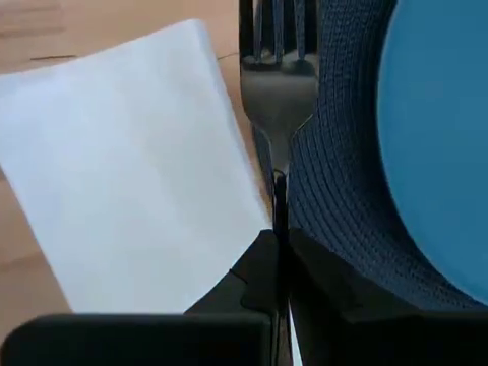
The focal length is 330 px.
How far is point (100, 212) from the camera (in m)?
0.188
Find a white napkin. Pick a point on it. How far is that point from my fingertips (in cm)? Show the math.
Where the fingertips would meet: pixel (281, 243), depth ~ 11.0 cm
White napkin: pixel (109, 125), depth ~ 17.9 cm
Ahead = object depth - fingertip depth = 17.9 - 11.0 = 6.9 cm
Right of the fingertips ~ -8.7 cm
Down from the fingertips ~ -5.2 cm
Straight-line distance = sqrt(ahead**2 + right**2 + down**2) = sqrt(6.9**2 + (-8.7)**2 + (-5.2)**2) = 12.3 cm
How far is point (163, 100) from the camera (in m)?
0.184
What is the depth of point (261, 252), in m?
0.083
